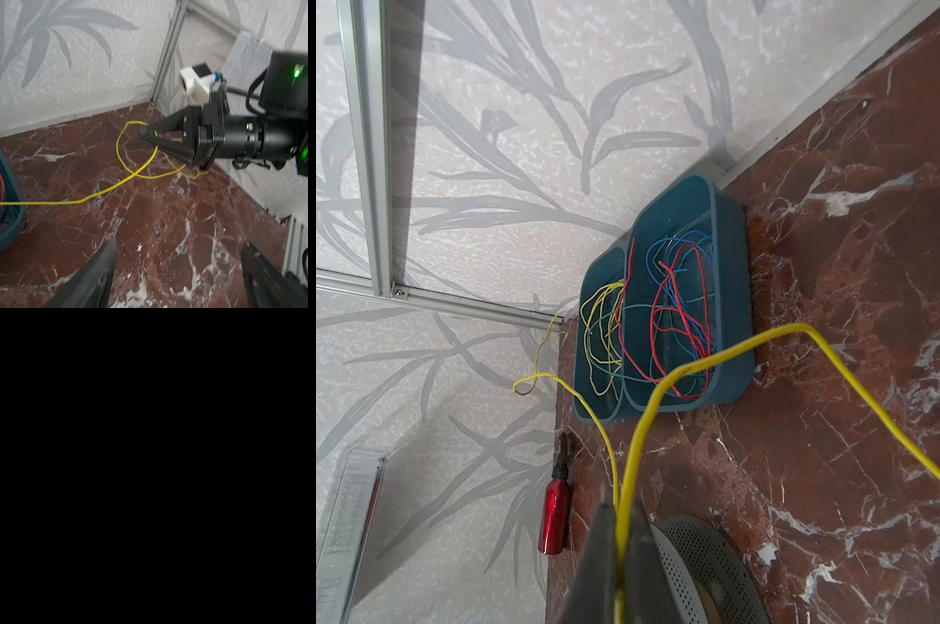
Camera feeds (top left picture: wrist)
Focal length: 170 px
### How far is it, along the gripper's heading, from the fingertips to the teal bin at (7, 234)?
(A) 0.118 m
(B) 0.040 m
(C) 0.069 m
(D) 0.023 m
A

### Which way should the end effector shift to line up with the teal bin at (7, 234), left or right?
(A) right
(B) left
B

